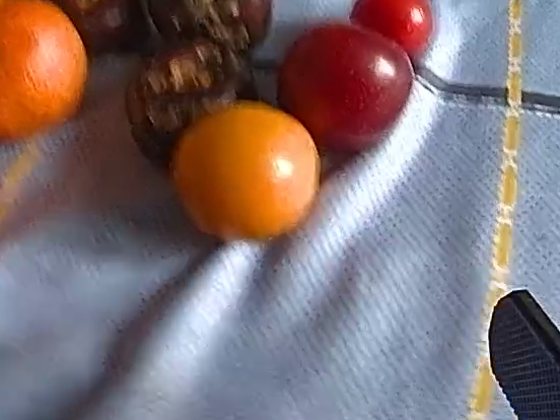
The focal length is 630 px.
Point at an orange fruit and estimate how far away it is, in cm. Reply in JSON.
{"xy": [245, 169], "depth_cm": 15.4}
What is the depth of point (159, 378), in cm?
14.7
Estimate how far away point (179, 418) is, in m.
0.140
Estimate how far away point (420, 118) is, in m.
0.191
